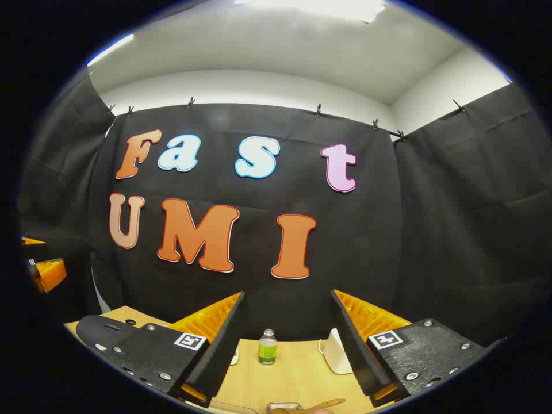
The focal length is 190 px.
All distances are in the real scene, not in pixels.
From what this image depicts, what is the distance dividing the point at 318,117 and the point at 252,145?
0.453 metres

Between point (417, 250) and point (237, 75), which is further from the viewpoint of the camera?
point (237, 75)

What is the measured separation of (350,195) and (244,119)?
2.289 feet

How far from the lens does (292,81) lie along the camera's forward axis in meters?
1.601

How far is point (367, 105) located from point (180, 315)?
2738 mm

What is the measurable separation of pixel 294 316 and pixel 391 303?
0.516 meters

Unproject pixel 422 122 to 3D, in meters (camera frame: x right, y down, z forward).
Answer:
(1.479, -1.007, 1.246)

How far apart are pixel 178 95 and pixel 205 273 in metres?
1.819

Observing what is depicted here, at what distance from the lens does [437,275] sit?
0.508 meters

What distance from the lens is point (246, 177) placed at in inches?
31.15

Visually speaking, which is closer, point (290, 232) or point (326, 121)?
point (290, 232)

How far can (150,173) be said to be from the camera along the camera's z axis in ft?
2.438

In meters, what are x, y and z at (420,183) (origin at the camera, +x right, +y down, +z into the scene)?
(0.780, -0.151, 0.772)

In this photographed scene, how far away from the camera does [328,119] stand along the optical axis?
947mm

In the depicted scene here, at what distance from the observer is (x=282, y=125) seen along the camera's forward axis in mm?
886

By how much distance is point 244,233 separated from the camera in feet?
2.411

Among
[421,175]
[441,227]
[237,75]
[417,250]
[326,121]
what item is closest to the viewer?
[441,227]

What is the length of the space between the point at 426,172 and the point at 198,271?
1.260m

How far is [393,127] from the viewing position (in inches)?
67.17

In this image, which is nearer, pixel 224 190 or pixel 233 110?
pixel 224 190

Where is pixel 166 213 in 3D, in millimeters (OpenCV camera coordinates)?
(-489, 28, 718)

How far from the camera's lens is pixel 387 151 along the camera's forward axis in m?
0.940

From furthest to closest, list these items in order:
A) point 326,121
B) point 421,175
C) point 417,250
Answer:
point 326,121 > point 421,175 > point 417,250
